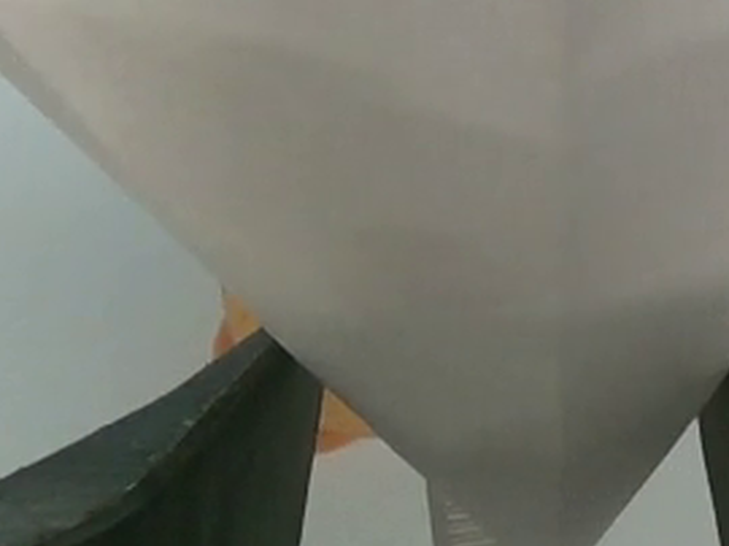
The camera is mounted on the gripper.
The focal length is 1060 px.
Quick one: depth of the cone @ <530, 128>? I'd say 96mm.
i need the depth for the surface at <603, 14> It's 90mm away.
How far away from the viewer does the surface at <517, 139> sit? 97mm.
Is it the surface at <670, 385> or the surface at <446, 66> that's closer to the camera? The surface at <446, 66> sits closer.
